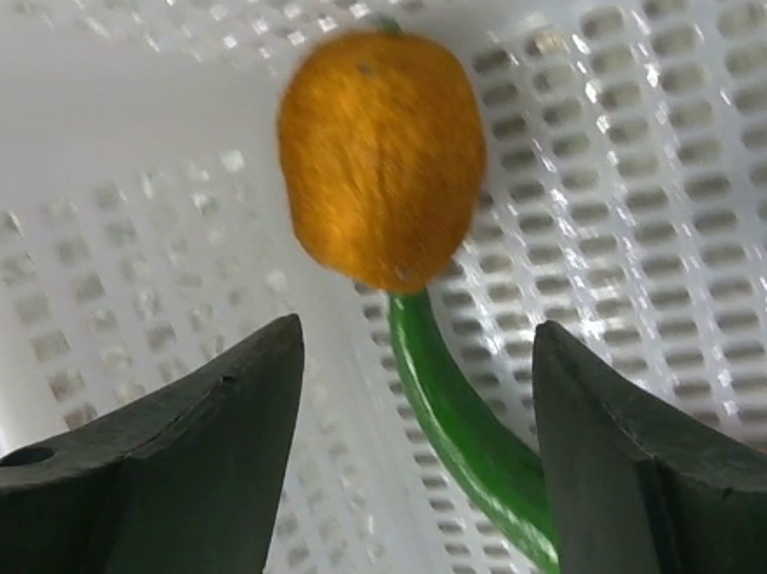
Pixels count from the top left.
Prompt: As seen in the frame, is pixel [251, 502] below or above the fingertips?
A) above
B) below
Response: B) below

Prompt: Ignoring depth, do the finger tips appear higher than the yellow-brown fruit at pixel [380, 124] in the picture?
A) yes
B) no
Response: B) no

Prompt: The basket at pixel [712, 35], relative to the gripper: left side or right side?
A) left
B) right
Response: B) right

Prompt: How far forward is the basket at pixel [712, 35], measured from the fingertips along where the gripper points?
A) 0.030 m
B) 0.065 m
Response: B) 0.065 m

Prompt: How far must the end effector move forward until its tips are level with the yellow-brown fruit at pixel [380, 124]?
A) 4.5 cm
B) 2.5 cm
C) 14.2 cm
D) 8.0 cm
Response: A) 4.5 cm

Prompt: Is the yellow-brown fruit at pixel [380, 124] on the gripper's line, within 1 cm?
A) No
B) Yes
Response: A) No

